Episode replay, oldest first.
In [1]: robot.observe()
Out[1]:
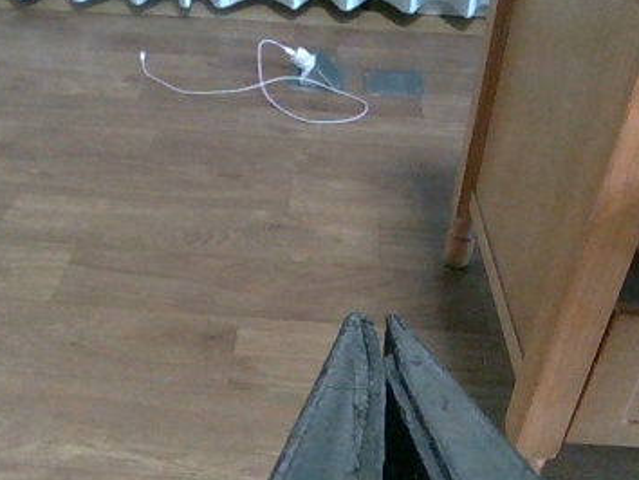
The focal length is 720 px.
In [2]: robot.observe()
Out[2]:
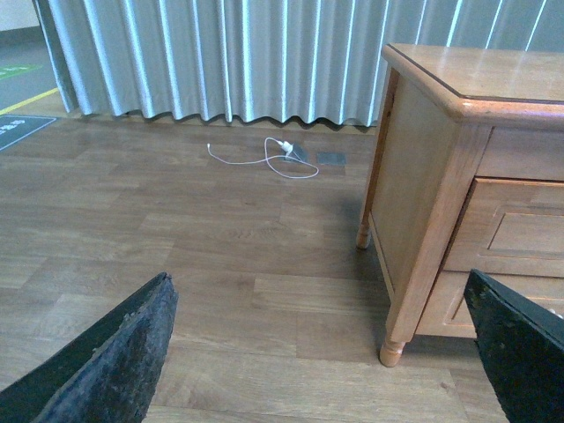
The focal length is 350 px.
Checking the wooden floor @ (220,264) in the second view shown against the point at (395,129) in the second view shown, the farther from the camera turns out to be the wooden floor @ (220,264) in the second view shown.
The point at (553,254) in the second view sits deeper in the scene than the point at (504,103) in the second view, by 0.12 m.
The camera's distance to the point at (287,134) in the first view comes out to 1.28 m.
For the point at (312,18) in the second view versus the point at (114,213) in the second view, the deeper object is the point at (312,18) in the second view.
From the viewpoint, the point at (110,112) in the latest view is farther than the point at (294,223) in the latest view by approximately 0.70 m.
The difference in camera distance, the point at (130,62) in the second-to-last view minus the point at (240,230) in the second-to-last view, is 0.45 m.
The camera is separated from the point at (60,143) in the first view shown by 1.20 m.
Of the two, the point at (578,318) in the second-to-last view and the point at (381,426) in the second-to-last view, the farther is the point at (578,318) in the second-to-last view.
